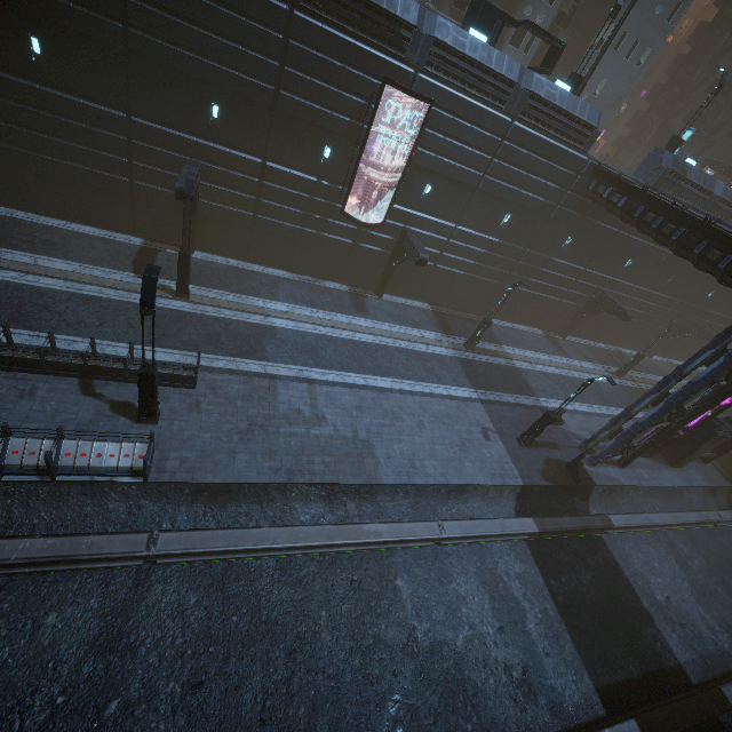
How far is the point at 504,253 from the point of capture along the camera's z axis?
25.4 m

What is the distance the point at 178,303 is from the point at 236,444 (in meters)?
8.40

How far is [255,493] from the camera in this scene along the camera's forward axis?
503 inches

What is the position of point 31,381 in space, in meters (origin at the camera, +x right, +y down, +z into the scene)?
(-11.27, 0.52, 12.33)

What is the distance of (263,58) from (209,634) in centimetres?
2163

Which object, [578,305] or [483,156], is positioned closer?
[483,156]

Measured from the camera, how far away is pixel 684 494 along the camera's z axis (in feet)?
74.0

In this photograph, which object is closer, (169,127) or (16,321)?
(16,321)

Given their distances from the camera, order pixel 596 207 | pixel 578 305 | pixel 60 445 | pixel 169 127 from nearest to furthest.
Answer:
pixel 60 445 < pixel 169 127 < pixel 596 207 < pixel 578 305

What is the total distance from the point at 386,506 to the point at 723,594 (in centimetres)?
1862

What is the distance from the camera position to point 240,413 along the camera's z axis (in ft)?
47.4

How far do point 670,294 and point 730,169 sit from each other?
2026 cm

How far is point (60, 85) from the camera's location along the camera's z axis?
610 inches

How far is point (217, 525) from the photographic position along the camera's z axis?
12141mm

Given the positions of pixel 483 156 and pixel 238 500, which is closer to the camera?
pixel 238 500

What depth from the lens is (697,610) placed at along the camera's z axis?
674 inches

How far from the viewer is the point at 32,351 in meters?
13.1

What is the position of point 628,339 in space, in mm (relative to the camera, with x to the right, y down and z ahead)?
(25348, -2596, 35344)

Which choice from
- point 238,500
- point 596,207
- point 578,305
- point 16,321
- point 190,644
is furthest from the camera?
point 578,305

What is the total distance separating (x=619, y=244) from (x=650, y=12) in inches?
778

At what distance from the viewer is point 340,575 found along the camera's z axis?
493 inches

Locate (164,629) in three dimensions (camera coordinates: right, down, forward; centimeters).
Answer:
(-547, 714, 991)

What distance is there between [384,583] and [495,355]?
17.3 meters
